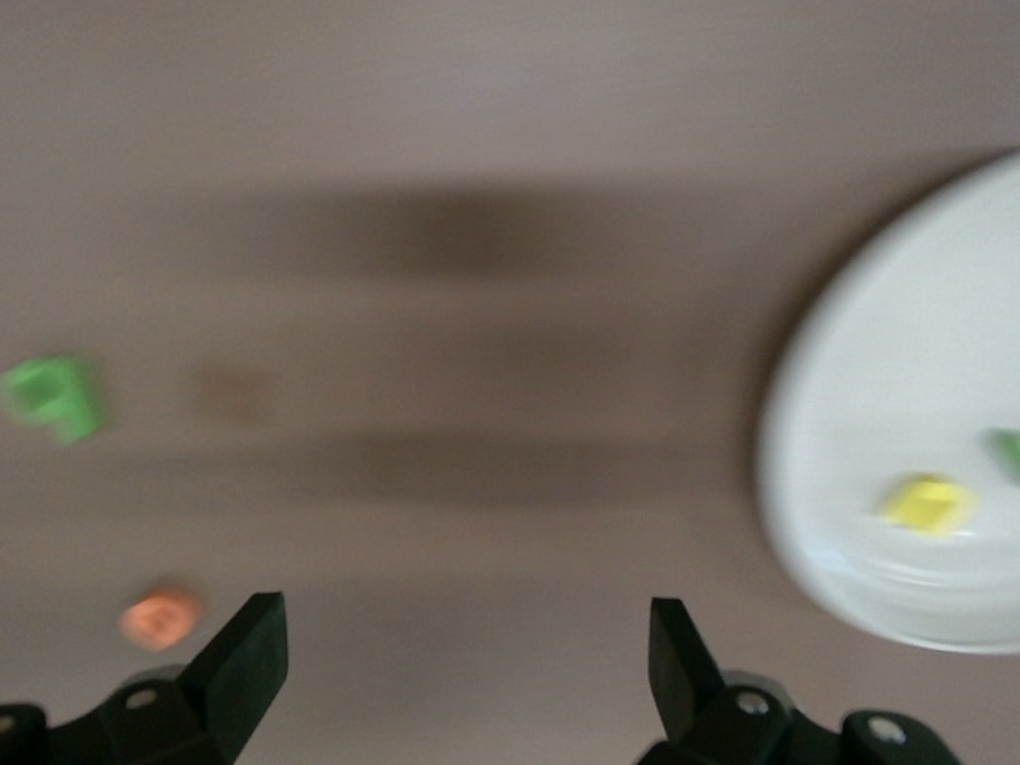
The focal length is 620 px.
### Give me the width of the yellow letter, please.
0.024 m

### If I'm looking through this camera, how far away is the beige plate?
0.231 m

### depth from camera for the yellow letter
0.242 m

